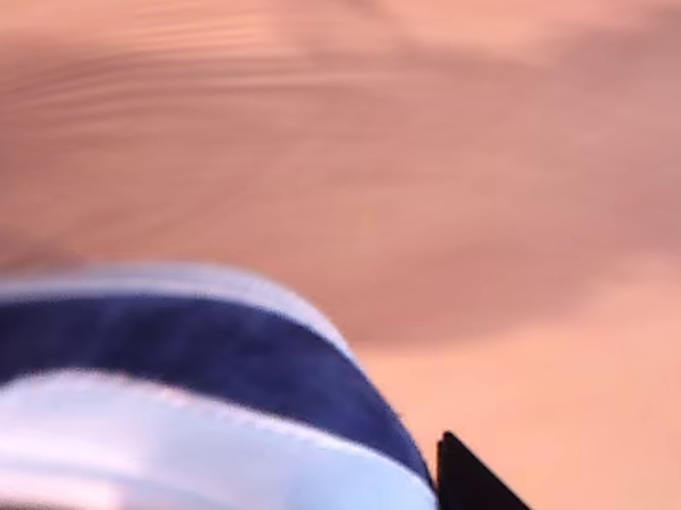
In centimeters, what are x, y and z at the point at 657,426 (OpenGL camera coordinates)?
(9.7, -5.3, -25.7)

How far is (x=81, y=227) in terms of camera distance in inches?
11.39

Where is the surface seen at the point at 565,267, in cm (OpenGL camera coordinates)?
(7.0, -0.4, -26.1)

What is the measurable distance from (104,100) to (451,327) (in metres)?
0.135

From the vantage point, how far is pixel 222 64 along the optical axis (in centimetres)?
27.9

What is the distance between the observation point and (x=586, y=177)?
0.260 m

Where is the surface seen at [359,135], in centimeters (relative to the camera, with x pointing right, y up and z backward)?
(0.6, 3.8, -27.2)

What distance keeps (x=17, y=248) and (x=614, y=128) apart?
0.649 feet

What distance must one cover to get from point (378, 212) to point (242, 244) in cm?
4.5

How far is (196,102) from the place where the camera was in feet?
0.921

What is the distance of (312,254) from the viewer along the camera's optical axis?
0.275 m

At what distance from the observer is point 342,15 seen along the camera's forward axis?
0.272m

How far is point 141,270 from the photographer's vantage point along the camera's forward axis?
28.6cm

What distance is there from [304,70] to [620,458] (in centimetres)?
15.7

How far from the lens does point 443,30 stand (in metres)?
0.266

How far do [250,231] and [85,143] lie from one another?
63 mm

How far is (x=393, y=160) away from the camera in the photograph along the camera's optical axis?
0.885ft

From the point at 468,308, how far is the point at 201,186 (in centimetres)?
9.5
